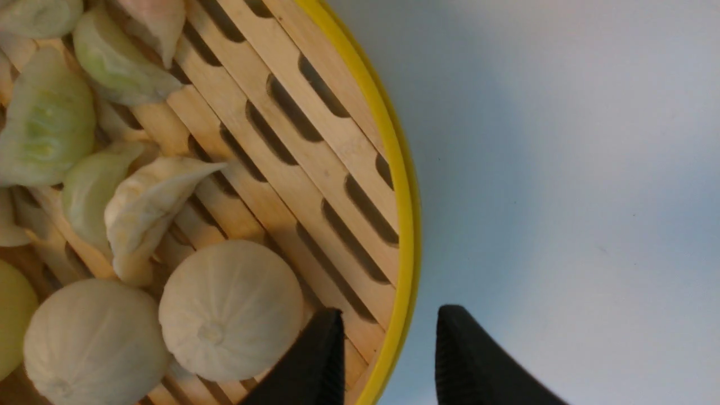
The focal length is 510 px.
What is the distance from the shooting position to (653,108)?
223 millimetres

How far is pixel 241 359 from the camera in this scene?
0.183 m

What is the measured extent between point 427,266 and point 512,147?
6.6 cm

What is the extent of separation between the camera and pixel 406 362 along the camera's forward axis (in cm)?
24.0

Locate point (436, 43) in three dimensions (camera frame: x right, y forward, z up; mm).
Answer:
(29, 224, 74)

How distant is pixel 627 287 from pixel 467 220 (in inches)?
3.06

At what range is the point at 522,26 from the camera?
22.2 cm

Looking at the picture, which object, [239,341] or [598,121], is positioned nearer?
[239,341]

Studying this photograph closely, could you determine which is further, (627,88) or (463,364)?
(627,88)

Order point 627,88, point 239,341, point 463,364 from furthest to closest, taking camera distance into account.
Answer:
point 627,88
point 239,341
point 463,364

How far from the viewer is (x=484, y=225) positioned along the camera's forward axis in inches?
9.11

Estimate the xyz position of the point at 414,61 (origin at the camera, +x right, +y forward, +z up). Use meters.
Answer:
(0.020, 0.226, 0.066)

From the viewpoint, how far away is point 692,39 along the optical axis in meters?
0.219

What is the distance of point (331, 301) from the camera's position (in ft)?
0.739

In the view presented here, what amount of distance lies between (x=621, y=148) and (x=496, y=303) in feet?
0.287

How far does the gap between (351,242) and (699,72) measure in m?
0.167

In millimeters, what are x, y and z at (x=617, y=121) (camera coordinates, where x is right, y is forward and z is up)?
(108, 224, 39)

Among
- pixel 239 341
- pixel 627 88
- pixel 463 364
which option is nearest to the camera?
pixel 463 364

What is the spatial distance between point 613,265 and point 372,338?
11.3cm

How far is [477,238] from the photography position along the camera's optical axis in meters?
0.232

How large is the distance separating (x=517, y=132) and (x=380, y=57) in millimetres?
69

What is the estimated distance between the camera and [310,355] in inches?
3.59

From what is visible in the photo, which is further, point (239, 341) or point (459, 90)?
point (459, 90)
